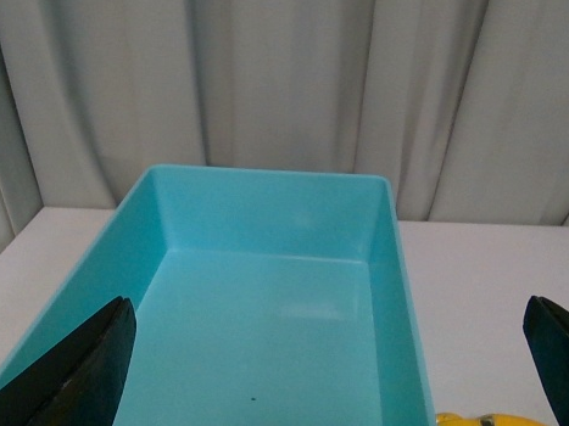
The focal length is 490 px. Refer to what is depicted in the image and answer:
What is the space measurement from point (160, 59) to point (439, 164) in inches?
12.59

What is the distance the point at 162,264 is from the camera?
1.670ft

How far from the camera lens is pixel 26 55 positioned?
0.470 metres

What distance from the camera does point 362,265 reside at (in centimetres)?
51.1

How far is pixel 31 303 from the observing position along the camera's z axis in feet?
1.519

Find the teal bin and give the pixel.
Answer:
[390,265]

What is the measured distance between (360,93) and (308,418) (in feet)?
1.026

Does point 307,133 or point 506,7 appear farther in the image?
point 307,133

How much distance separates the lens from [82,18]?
46.2 cm

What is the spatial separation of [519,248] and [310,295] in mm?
255

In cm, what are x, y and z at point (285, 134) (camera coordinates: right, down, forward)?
(0.1, -8.4, 51.9)

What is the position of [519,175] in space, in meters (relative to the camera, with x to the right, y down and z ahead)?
(0.262, -0.042, 0.542)

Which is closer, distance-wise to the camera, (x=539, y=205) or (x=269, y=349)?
(x=269, y=349)

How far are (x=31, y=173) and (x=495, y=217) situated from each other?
1.807 feet

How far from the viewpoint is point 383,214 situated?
0.461 metres

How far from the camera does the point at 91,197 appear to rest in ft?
1.915

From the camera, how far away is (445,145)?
0.531 meters
